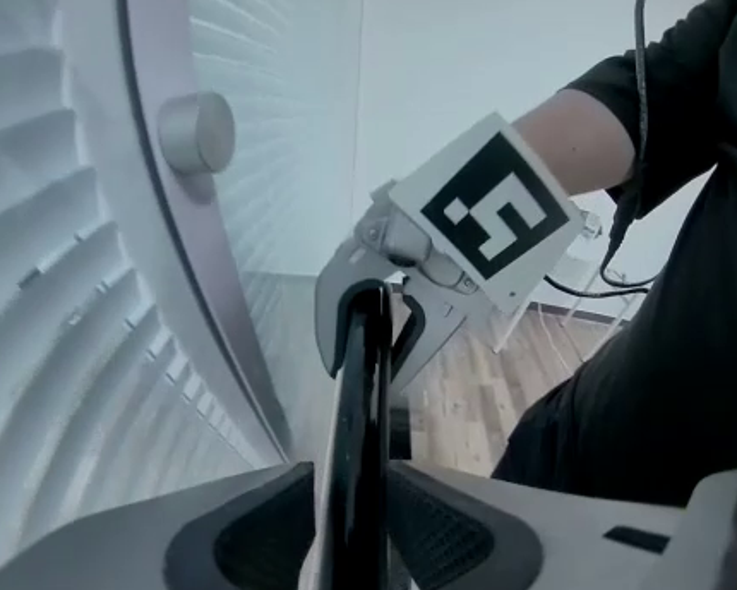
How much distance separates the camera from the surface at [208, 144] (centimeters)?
7.9 centimeters
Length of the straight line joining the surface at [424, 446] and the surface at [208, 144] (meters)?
1.201 meters
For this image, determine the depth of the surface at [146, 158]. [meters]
0.071 meters
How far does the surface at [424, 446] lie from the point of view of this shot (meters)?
0.998 meters
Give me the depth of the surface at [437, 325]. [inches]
7.9 inches
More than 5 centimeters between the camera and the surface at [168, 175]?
yep
